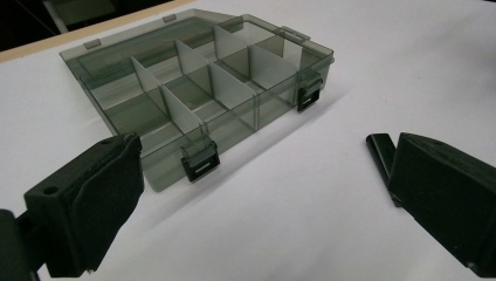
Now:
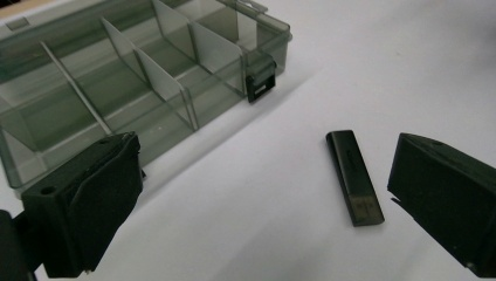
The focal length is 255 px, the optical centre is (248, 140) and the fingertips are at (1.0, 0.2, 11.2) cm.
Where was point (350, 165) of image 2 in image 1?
[390, 160]
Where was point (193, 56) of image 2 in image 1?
[246, 74]
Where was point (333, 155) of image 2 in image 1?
[374, 152]
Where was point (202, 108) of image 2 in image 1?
[262, 113]
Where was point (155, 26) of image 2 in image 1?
[212, 49]
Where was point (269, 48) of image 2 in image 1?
[316, 68]
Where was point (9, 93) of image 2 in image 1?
[97, 96]
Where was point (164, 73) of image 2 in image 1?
[236, 81]
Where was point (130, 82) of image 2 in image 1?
[193, 92]
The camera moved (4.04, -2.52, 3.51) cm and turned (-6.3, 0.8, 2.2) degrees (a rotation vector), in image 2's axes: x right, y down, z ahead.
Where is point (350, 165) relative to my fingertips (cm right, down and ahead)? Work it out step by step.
In image 1: (390, 160)
Lens distortion: small
With the camera's turn undone = (390, 160) rotated by (6.3, -0.8, -2.2) degrees = (385, 127)
Disparity in y = 127 - 165 = -38 px
Pixels from centre = 127 - 140 = -13 px
Depth = (focal length × move down - pixels from centre × move ahead) / disparity = (255 × (-2.52) - (-13) × 3.51) / (-38) = (-642.6 - (-45.63)) / (-38) = -596.97 / (-38) = 15.7 cm
Right of the camera = (x - centre x) × depth / focal length = (350 - 248) × 15.7 / 255 = 6.3 cm
Down from the camera = (y - centre y) × depth / focal length = (165 - 140) × 15.7 / 255 = 1.5 cm
From the fingertips = (right, down, depth) - fingertips = (6.3, 1.5, 15.7) - (1.0, 0.2, 11.2) = (5.3, 1.3, 4.5) cm
Between the fingers? no
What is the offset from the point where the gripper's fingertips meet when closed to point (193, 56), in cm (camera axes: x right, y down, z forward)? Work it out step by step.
In image 1: (246, 74)
Lens distortion: small
With the camera's turn undone = (246, 74) rotated by (6.3, -0.8, -2.2) degrees = (239, 43)
Disparity in x = 239 - 193 = 46 px
Pixels from centre = 239 - 248 = -9 px
Depth = (focal length × move right - pixels from centre × move ahead) / disparity = (255 × 4.04 - (-9) × 3.51) / 46 = (1030.2 - (-31.59)) / 46 = 1061.79 / 46 = 23.1 cm
Right of the camera = (x - centre x) × depth / focal length = (193 - 248) × 23.1 / 255 = -5.0 cm
Down from the camera = (y - centre y) × depth / focal length = (56 - 140) × 23.1 / 255 = -7.6 cm
From the fingertips = (right, down, depth) - fingertips = (-5.0, -7.6, 23.1) - (1.0, 0.2, 11.2) = (-6.0, -7.8, 11.9) cm
Between the fingers? no
